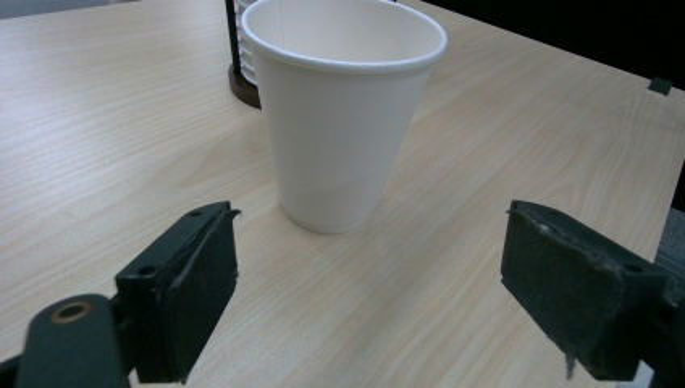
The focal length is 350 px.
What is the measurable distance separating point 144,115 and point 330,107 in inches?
7.82

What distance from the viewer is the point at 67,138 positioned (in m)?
0.240

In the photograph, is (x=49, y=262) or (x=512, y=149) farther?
(x=512, y=149)

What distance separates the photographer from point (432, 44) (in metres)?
0.157

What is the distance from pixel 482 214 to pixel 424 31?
122 mm

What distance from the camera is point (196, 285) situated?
2.88 inches

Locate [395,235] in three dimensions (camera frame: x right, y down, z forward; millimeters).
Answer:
(31, 24, 209)

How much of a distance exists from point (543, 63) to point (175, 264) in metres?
0.480

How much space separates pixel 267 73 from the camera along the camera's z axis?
0.447 feet

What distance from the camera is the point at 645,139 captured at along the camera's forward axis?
317 mm

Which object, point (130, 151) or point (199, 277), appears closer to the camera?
point (199, 277)

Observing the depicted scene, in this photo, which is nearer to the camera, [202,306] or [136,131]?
[202,306]

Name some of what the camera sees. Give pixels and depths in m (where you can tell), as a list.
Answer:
- pale wood-grain table (104, 122): 0.257 m
- black wire holder (236, 55)

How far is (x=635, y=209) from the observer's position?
0.811 ft

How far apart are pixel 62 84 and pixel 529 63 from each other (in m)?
0.477

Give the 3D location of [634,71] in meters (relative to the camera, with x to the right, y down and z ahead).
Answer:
(0.394, -0.166, 0.471)

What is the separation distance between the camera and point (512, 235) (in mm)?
92

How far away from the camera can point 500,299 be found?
184 mm
